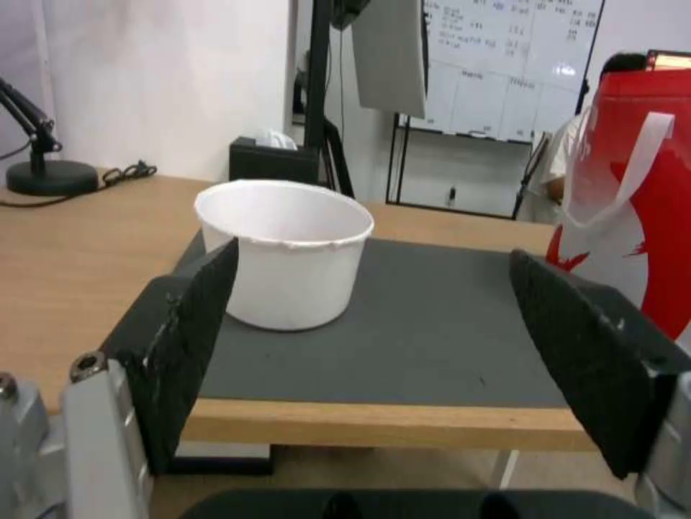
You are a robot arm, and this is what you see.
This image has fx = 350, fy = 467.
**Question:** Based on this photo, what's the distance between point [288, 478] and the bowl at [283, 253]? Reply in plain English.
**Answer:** 101.0 cm or so.

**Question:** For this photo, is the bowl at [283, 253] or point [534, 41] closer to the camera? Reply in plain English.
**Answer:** The bowl at [283, 253], I think.

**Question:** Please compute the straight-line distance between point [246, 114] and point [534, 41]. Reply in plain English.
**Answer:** roughly 297.4 cm

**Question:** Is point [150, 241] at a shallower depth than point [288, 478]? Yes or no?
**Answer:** Yes

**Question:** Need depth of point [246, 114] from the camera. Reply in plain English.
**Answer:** Roughly 86.6 cm.

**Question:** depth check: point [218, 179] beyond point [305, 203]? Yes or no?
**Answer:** Yes

